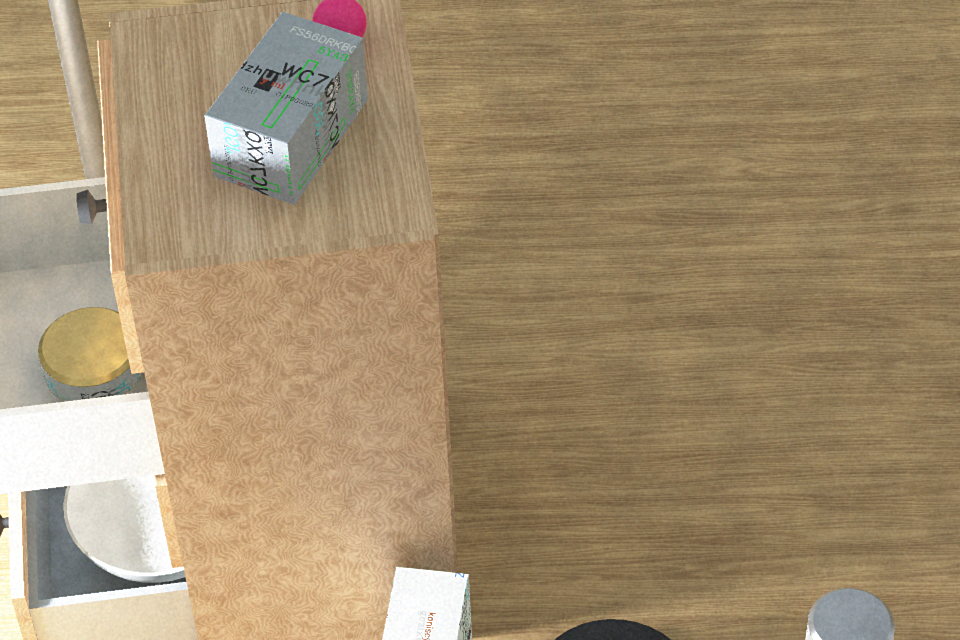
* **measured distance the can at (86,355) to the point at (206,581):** 0.2 metres
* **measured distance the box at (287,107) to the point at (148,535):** 0.6 metres
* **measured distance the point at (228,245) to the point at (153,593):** 0.5 metres
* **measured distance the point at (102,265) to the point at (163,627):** 0.3 metres
